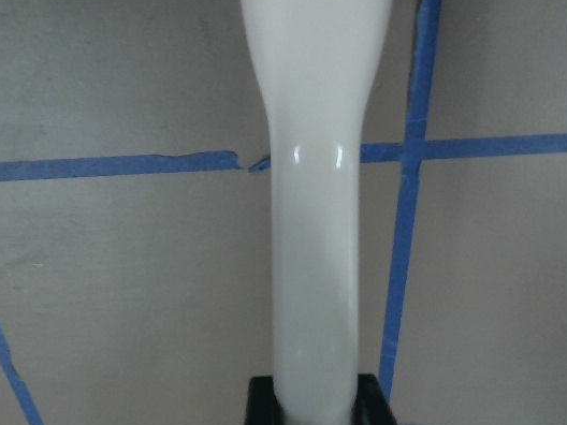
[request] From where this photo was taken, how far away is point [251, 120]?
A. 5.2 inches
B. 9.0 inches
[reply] B
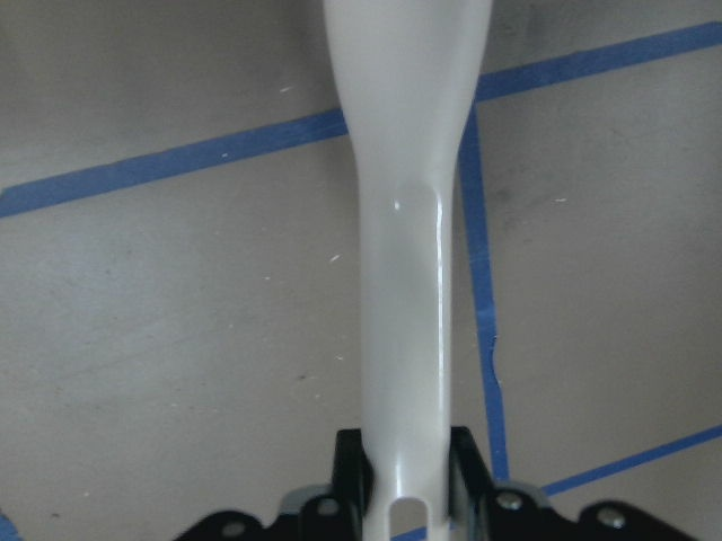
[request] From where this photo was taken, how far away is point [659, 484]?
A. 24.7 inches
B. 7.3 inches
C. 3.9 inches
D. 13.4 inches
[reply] D
